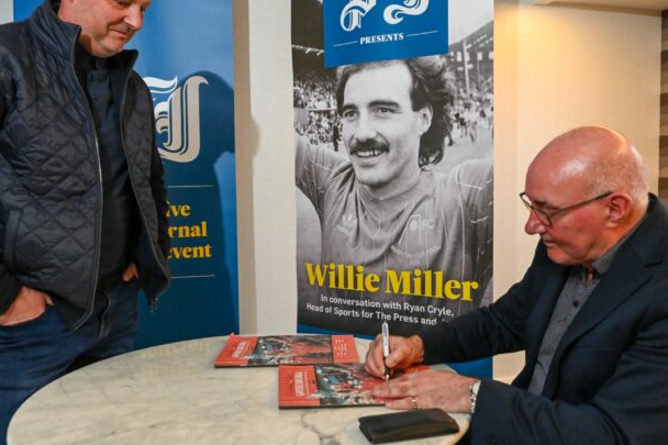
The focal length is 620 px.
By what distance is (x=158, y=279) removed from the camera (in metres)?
1.78

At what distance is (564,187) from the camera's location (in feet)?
4.40

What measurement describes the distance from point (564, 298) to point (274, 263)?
2162mm

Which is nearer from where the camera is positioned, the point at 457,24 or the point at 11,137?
the point at 11,137

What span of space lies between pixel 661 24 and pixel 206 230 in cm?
323

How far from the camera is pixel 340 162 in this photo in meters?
2.62

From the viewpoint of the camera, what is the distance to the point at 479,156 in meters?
2.35

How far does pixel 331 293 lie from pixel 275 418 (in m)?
1.46

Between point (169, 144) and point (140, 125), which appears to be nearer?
point (140, 125)

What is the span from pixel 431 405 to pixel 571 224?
50 cm

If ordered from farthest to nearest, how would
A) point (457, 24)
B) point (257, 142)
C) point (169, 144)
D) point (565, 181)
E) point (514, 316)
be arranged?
point (257, 142), point (169, 144), point (457, 24), point (514, 316), point (565, 181)

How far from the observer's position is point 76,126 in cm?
152

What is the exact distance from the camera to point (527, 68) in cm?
376

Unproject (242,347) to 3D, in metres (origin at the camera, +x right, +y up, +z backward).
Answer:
(-0.26, -0.35, -1.73)

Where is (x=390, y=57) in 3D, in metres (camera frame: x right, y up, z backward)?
(0.23, 0.66, -2.46)

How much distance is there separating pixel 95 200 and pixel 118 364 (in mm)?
430

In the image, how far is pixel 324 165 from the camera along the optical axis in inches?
105

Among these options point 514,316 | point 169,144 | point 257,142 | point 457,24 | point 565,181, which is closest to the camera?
point 565,181

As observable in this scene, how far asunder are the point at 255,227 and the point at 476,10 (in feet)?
5.64

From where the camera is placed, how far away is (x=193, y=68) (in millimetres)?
2847

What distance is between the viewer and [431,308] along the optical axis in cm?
249

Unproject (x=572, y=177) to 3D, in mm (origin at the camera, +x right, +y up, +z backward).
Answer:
(517, 98, -1331)

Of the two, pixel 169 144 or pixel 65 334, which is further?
pixel 169 144
